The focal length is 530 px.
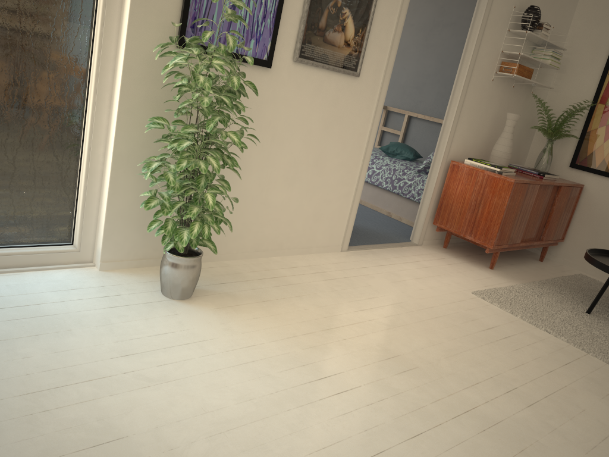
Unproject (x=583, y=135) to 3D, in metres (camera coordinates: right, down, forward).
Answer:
(2.42, -0.78, 4.58)

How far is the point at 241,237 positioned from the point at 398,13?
1689 millimetres

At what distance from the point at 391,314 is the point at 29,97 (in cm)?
201

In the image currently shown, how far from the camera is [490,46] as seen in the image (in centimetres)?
401

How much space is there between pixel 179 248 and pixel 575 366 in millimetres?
2073

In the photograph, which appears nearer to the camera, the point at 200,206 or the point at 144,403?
the point at 144,403

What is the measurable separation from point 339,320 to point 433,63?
4.02 meters

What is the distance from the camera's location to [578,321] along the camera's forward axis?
10.8 ft

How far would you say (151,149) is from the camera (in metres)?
2.53

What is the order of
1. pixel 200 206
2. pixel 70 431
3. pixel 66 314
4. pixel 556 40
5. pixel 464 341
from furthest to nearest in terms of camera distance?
pixel 556 40, pixel 464 341, pixel 200 206, pixel 66 314, pixel 70 431

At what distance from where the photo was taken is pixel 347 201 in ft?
11.7

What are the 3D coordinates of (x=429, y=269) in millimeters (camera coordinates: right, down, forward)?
(885, 317, 3745)

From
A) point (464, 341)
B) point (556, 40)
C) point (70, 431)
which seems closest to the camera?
point (70, 431)

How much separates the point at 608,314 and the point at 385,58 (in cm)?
229

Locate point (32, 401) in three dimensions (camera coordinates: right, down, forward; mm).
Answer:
(-826, 538, 1602)

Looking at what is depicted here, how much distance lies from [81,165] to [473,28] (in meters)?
2.92

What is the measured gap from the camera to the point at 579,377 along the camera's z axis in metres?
2.58

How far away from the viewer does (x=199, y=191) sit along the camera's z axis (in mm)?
2273

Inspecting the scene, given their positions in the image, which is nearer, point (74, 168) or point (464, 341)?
point (74, 168)

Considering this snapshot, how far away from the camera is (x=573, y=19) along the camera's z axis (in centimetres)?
464

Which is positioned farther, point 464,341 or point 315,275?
point 315,275

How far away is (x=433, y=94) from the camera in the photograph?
18.8 ft

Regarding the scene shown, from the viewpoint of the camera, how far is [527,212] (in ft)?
13.3
